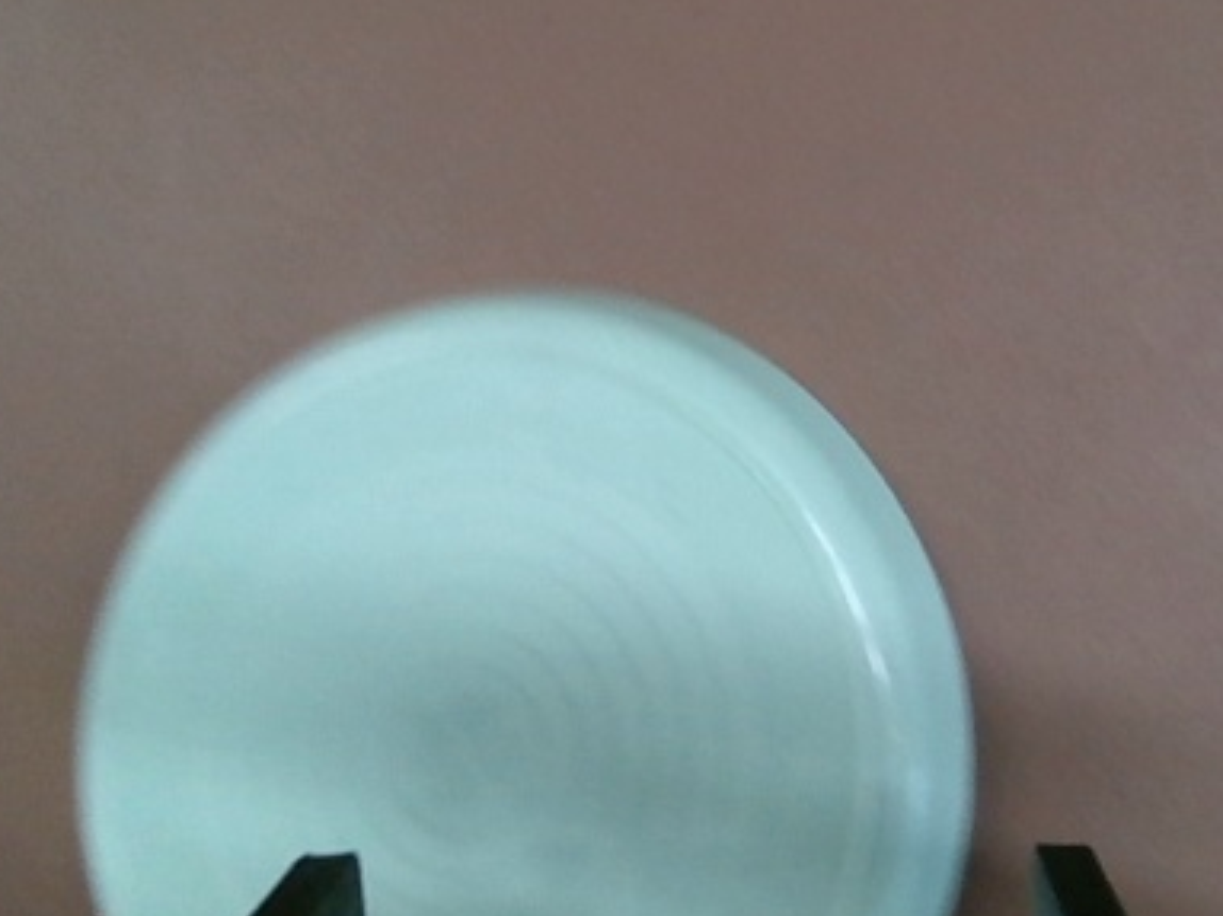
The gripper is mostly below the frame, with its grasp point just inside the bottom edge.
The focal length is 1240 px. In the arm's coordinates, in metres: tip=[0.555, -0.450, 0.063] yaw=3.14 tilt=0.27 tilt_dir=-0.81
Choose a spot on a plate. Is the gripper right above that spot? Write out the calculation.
Plate: at (525, 604)
Spot straight below the gripper: (775, 804)
Gap right in the image ≈ -0.046 m
Gap up in the image ≈ 0.035 m
Image right, in the arm's axes = (cos(yaw), sin(yaw)) = (cos(3.14), sin(3.14)) = (-1.000, 0.002)
Image up, in the arm's axes = (-sin(yaw), cos(yaw)) = (-0.002, -1.000)
Move = gap right × image right + gap up × image up = -0.046 × (-1.000, 0.002) + 0.035 × (-0.002, -1.000) = (0.046, -0.035) m
Goal = tip + move = (0.555, -0.450) + (0.046, -0.035) = (0.601, -0.485) m
Length of the move = √(0.046² + (-0.035)²) = 0.058 m
Lined up (within 0.02 m)? 0.058 ≥ 0.02, so no
